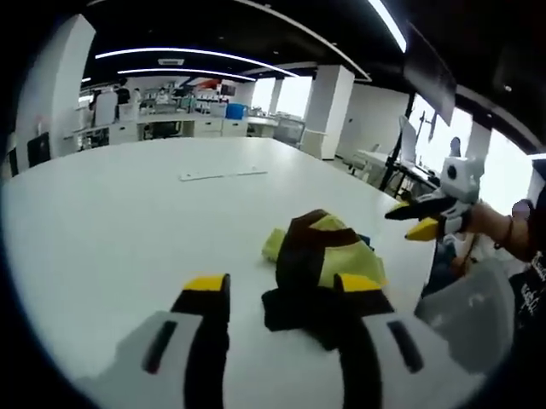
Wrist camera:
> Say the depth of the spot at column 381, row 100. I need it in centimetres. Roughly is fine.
Around 387 cm.
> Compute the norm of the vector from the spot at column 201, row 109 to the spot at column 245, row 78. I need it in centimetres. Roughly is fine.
Estimated: 265 cm.
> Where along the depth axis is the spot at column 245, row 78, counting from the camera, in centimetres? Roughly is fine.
Looks like 614 cm.
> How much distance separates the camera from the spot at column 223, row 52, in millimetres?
Close to 3595 mm.
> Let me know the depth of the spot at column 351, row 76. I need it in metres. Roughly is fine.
Roughly 3.69 m.
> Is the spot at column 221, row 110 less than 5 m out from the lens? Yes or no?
yes
